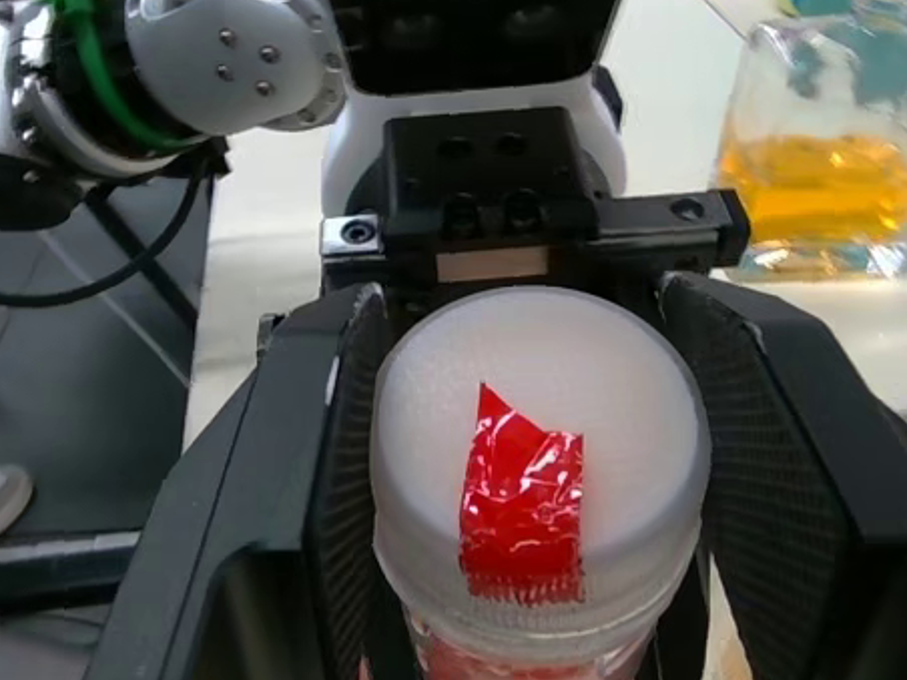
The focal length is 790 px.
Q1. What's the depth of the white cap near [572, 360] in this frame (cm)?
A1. It's roughly 8.9 cm from the lens.

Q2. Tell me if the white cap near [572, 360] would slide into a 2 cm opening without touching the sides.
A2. Nope.

